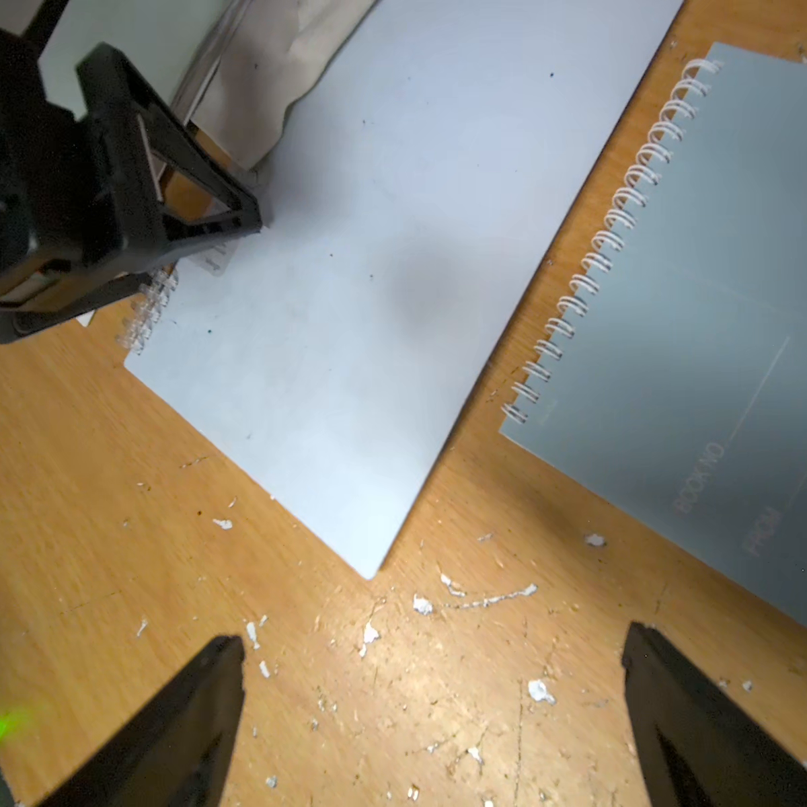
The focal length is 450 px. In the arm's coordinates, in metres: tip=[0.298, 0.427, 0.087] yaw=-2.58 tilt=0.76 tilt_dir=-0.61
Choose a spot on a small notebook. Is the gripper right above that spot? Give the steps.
Small notebook: pixel (793, 374)
Going straight down, the gripper lands at: (493, 598)
Offset right in the picture ~ 0.097 m
Offset up in the picture ~ 0.068 m
Picture right, in the arm's axes = (cos(yaw), sin(yaw)) = (cos(-2.58), sin(-2.58)) = (-0.846, -0.533)
Picture up, in the arm's axes = (-sin(yaw), cos(yaw)) = (0.533, -0.846)
Move = offset right * picture right + offset up * picture up = 0.097 * (-0.846, -0.533) + 0.068 * (0.533, -0.846) = (-0.046, -0.109) m
Goal = tip + move = (0.298, 0.427) + (-0.046, -0.109) = (0.252, 0.318) m
Distance to move = sqrt((-0.046)**2 + (-0.109)**2) = 0.118 m
Lined up (within 0.02 m)? 0.118 >= 0.02, so no
